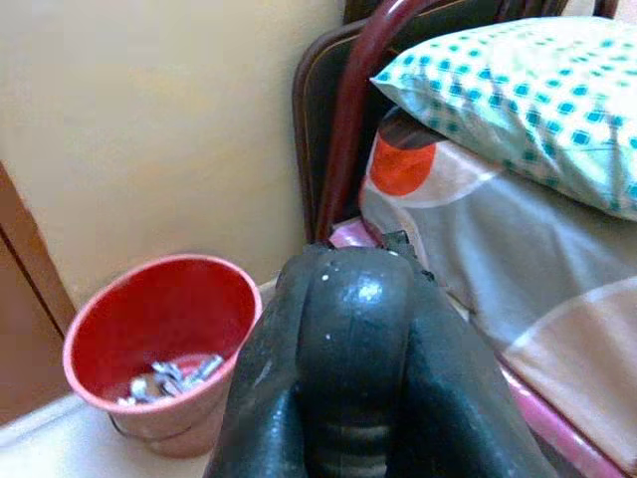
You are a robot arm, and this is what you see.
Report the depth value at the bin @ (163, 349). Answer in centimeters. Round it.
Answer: About 77 cm
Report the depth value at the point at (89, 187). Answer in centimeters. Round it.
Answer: About 57 cm
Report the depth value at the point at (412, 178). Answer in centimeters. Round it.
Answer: About 58 cm
